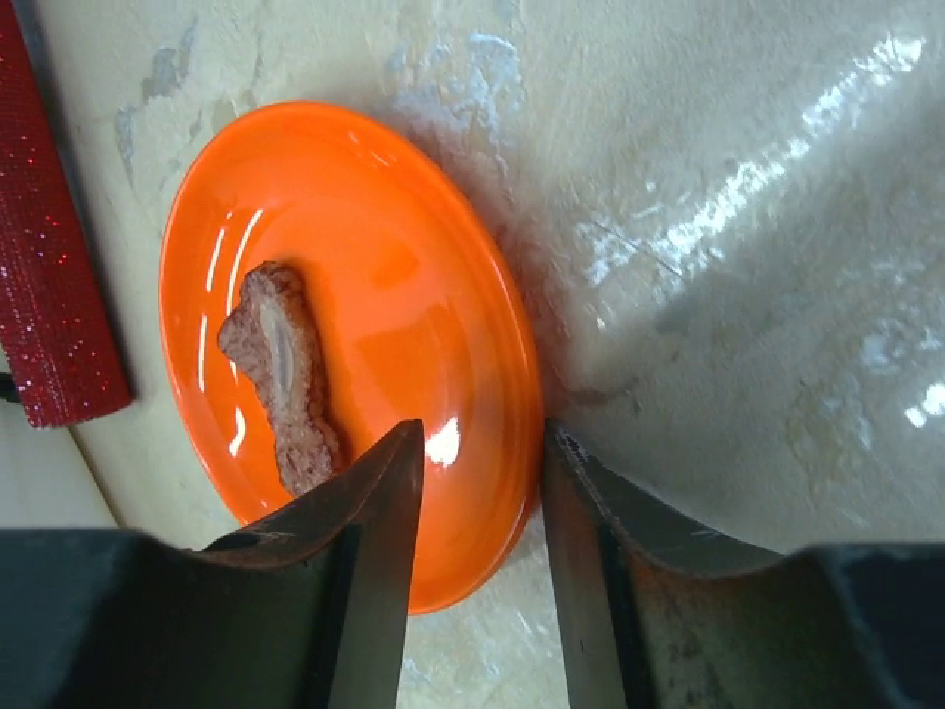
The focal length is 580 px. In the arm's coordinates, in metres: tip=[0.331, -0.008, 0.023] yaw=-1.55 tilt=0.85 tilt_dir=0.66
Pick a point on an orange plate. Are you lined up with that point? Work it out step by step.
Orange plate: pixel (306, 185)
Where the gripper would land if it went straight down: (482, 431)
Error right in the picture ≈ -0.058 m
Error up in the picture ≈ 0.062 m
Picture right, in the arm's axes = (cos(yaw), sin(yaw)) = (cos(-1.55), sin(-1.55)) = (0.021, -1.000)
Picture up, in the arm's axes = (-sin(yaw), cos(yaw)) = (1.000, 0.021)
Move = error right × picture right + error up × picture up = -0.058 × (0.021, -1.000) + 0.062 × (1.000, 0.021) = (0.061, 0.059) m
Goal = tip + move = (0.331, -0.008) + (0.061, 0.059) = (0.392, 0.051) m
Distance to move = √(0.061² + 0.059²) = 0.085 m
Lined up (within 0.02 m)? 0.085 ≥ 0.02, so no
